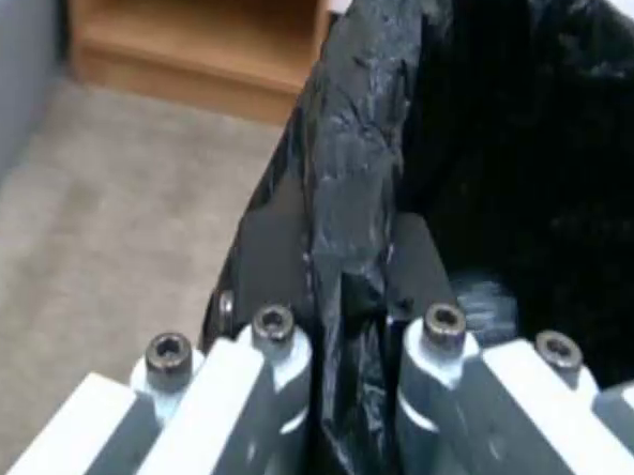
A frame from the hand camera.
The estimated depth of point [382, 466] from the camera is 9.0 cm.
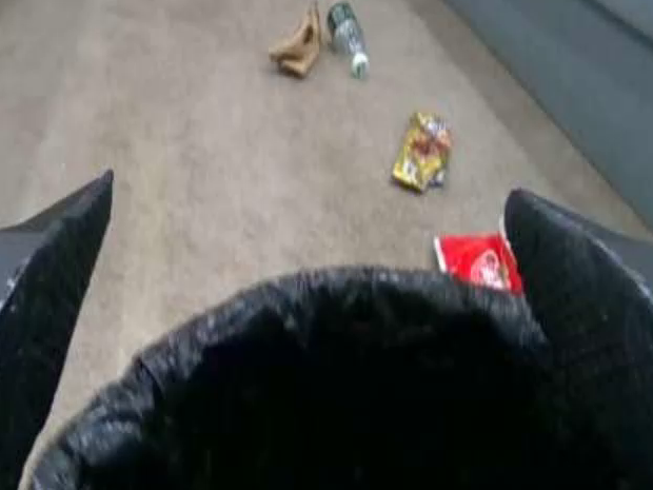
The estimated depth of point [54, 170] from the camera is 66.1 cm.
